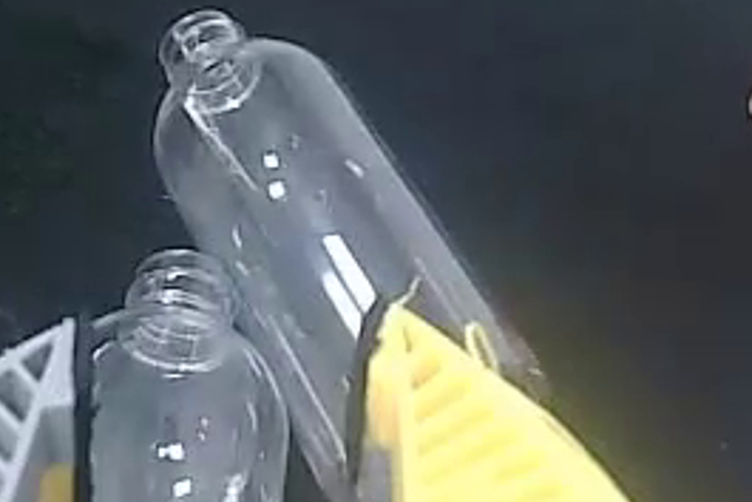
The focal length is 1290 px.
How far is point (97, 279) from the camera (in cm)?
25.9
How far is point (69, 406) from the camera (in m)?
0.119
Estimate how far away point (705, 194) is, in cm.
31.0
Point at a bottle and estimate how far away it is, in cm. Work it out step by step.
Pixel: (276, 174)
Edges: (239, 293), (401, 178)
Size in pixels = sqrt((401 - 239)^2 + (293 - 178)^2) = 199 px
Physical size: about 3.6 cm
Depth = focal length * physical size / size in pixels = 1290 * 3.6 / 199 = 23.3 cm
